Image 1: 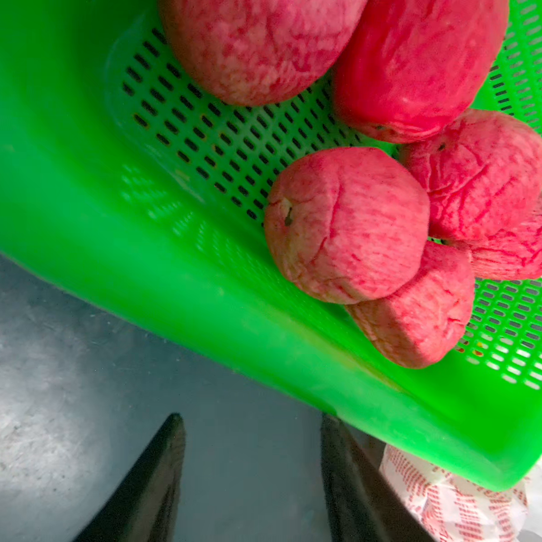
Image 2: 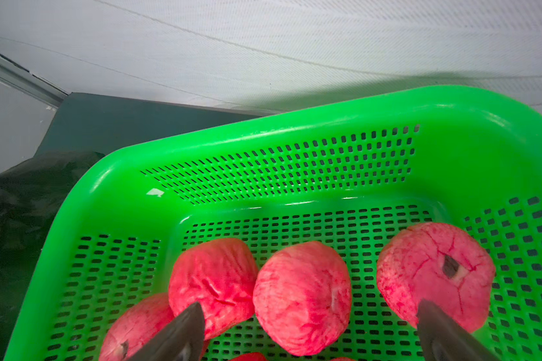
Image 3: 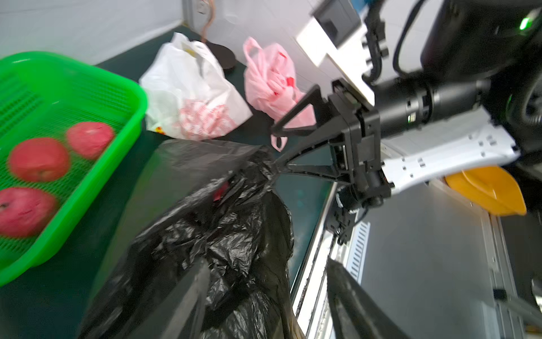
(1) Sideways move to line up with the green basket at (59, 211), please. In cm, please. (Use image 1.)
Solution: Left 3.5 cm
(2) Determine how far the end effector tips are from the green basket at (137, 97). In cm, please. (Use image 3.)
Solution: 44.1 cm
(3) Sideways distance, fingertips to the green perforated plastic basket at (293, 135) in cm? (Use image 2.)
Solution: Left 0.7 cm
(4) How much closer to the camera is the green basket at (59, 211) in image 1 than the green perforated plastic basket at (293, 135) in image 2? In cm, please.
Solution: 10.8 cm
